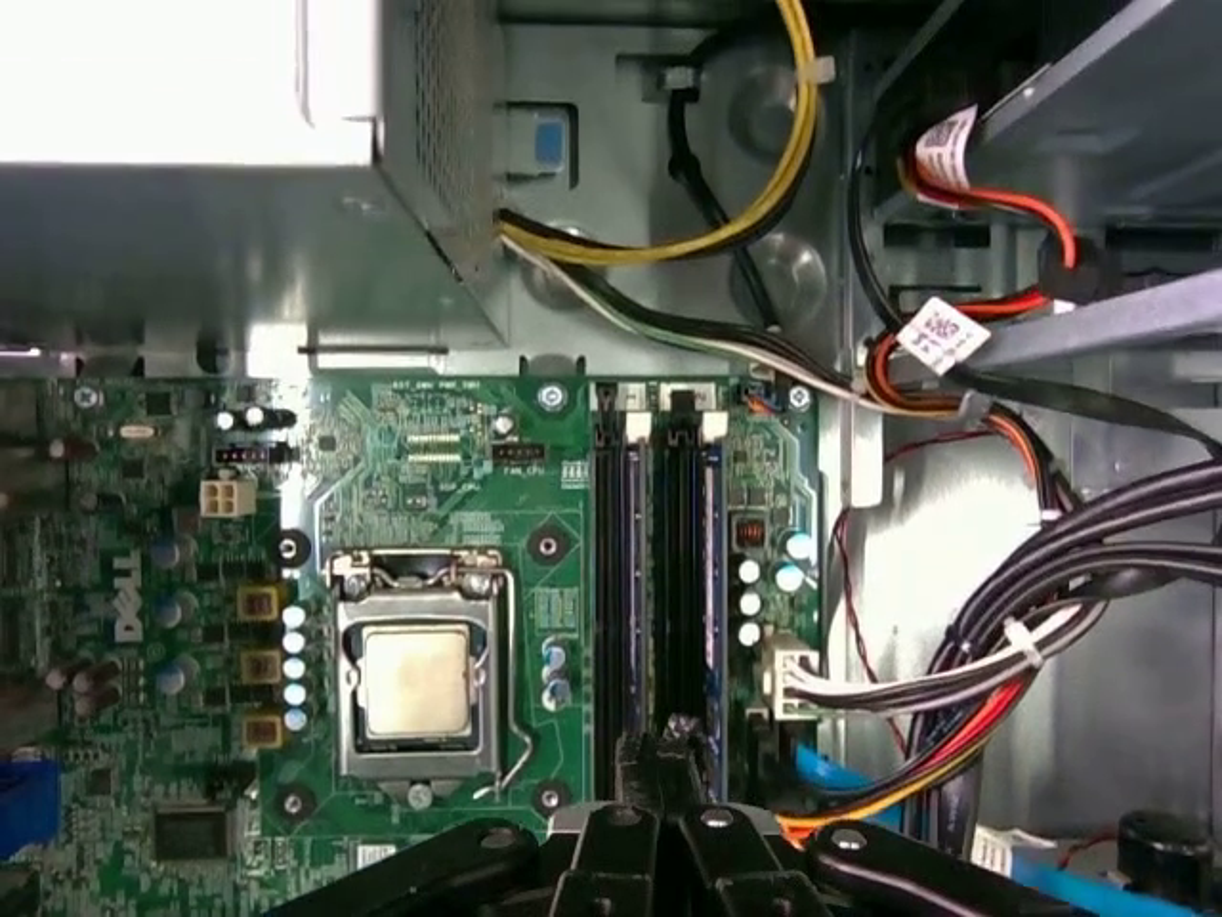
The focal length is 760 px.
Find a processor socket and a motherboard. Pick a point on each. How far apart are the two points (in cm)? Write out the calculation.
Processor socket: pixel (419, 679), depth ≈ 21.6 cm
Motherboard: pixel (442, 480), depth ≈ 22.1 cm
Offset in the image plane ≈ 5.7 cm
Depth offset = 22.1 - 21.6 = 0.5 cm
Total distance = √(offset in the image plane² + depth offset²) = √(5.7² + 0.5²) = 5.7 cm
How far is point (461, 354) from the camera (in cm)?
22.7
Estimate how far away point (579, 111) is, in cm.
23.1
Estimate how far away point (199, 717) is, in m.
0.219
